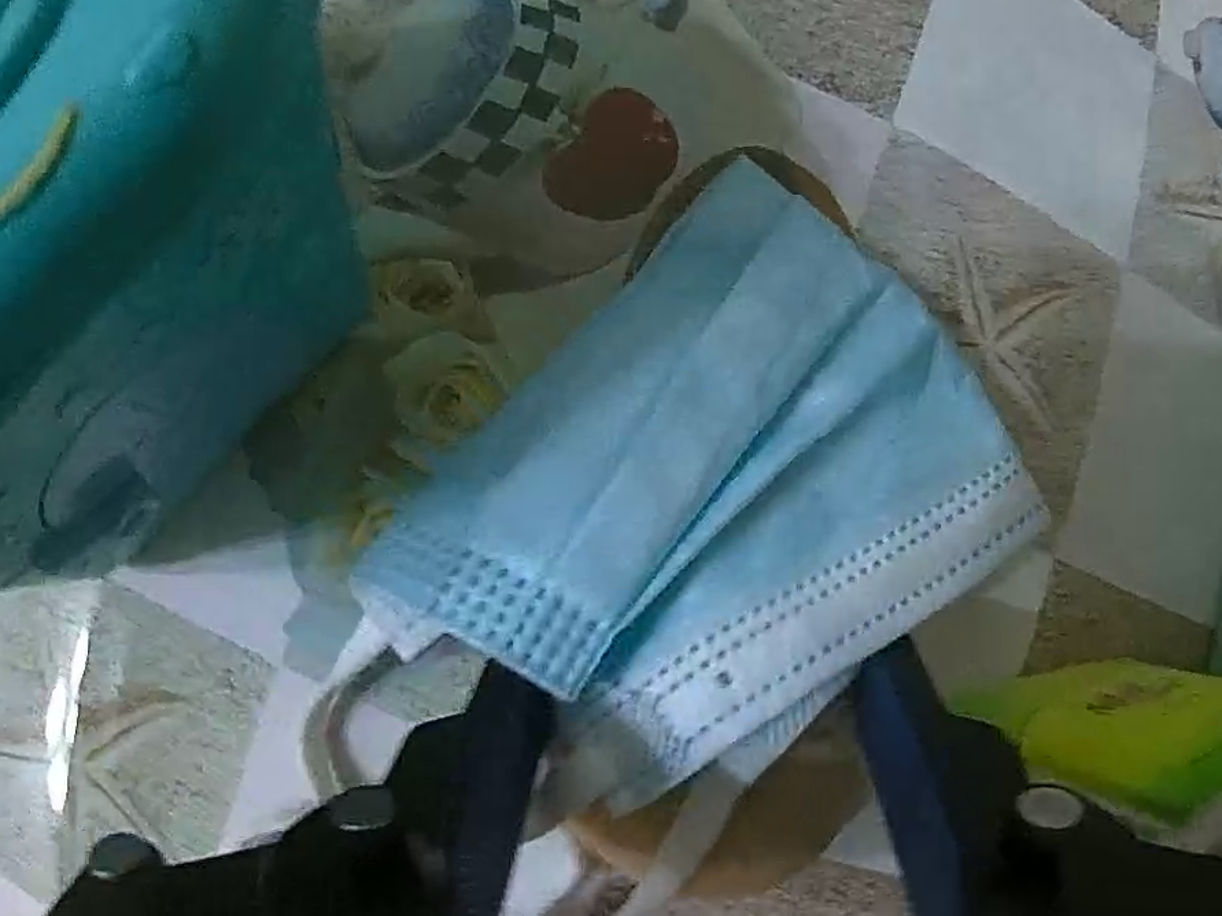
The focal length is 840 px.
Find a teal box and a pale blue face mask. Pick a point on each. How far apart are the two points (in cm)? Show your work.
Teal box: pixel (100, 195), depth ≈ 4.3 cm
Pale blue face mask: pixel (756, 466), depth ≈ 11.1 cm
Offset in the image plane ≈ 5.1 cm
Depth offset = 11.1 − 4.3 = 6.8 cm
Distance = √(offset in the image plane² + depth offset²) = √(5.1² + 6.8²) = 8.5 cm
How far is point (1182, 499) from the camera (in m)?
0.16
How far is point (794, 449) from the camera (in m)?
0.11
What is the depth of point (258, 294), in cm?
7.9
